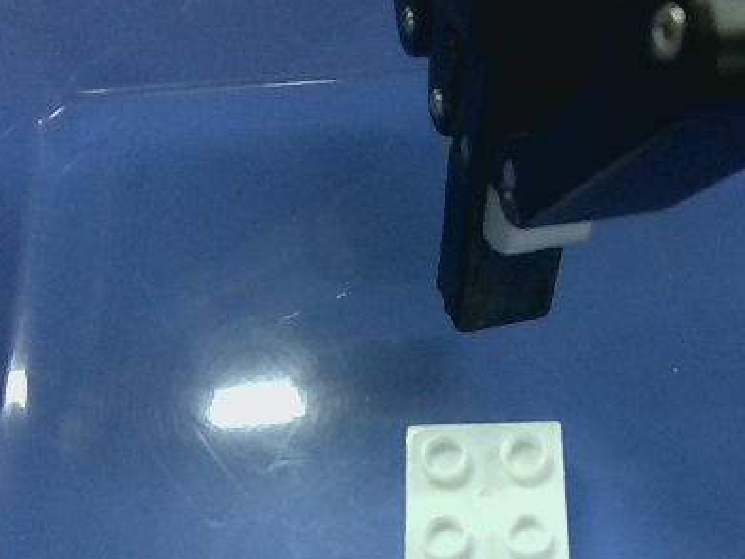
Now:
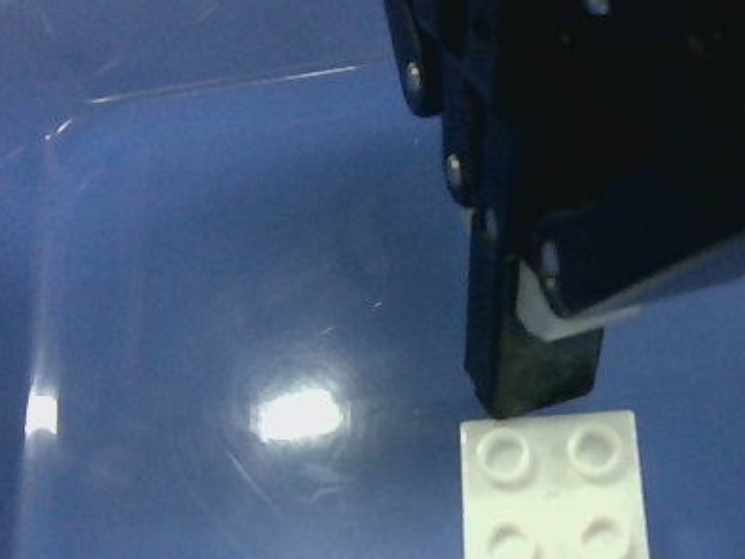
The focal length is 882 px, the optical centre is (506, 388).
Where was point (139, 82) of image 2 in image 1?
[129, 76]
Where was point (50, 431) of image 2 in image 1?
[19, 404]
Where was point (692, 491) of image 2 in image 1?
[617, 490]
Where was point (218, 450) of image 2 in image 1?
[182, 426]
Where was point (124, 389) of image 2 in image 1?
[96, 364]
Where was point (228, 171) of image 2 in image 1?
[208, 166]
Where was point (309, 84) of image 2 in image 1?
[291, 88]
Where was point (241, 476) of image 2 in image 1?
[201, 452]
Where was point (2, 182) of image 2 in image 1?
out of view
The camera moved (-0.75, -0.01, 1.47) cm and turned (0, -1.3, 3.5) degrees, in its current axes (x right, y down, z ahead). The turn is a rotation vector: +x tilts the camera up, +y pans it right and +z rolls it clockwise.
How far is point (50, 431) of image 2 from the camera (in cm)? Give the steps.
Same point in image 1: (19, 404)
Lens distortion: small
With the camera's turn undone = (19, 404) rotated by (0, 1.3, -3.5) degrees = (47, 433)
Disparity in x = 47 - 50 = -3 px, too small to triangulate
Estimated depth ~ 19.1 cm
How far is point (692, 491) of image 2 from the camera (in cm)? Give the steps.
Same point in image 1: (617, 490)
Lens distortion: small
With the camera's turn undone = (617, 490) rotated by (0, 1.3, -3.5) degrees = (643, 483)
Disparity in x = 643 - 692 = -49 px
Pixels from centre = 643 - 506 = 137 px
Depth = (focal length * move right - pixels from centre * move ahead) / disparity = (882 * (-0.75) - 137 * 1.47) / (-49) = (-661.5 - 201.39) / (-49) = -862.89 / (-49) = 17.6 cm
